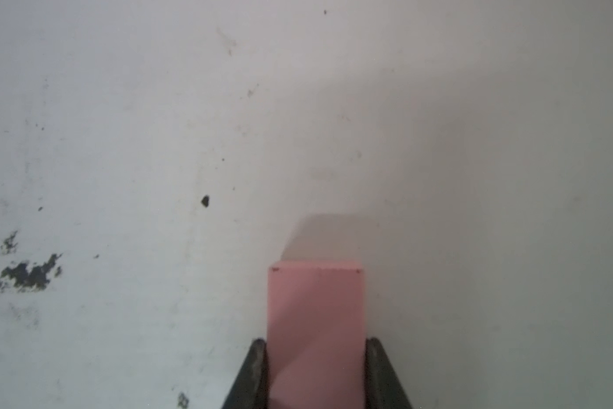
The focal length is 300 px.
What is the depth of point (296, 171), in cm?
10.7
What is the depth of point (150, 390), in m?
0.104
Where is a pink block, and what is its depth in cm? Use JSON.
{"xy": [315, 291], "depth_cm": 8.5}
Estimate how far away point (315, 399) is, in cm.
8.2
